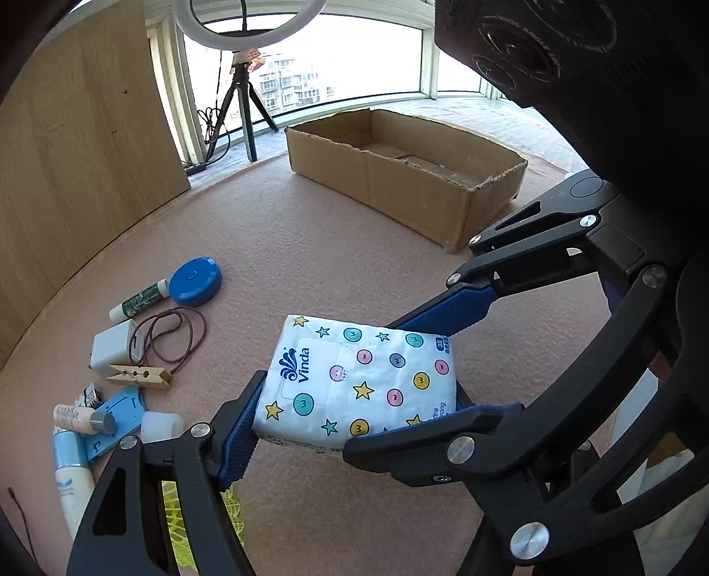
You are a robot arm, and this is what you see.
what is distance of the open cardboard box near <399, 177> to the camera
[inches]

8.5

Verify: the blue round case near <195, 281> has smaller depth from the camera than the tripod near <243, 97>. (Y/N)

Y

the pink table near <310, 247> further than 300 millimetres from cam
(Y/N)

N

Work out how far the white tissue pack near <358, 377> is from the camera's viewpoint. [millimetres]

100

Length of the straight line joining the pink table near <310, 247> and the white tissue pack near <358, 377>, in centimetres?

15.4

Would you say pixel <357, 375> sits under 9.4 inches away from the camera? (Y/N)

Y

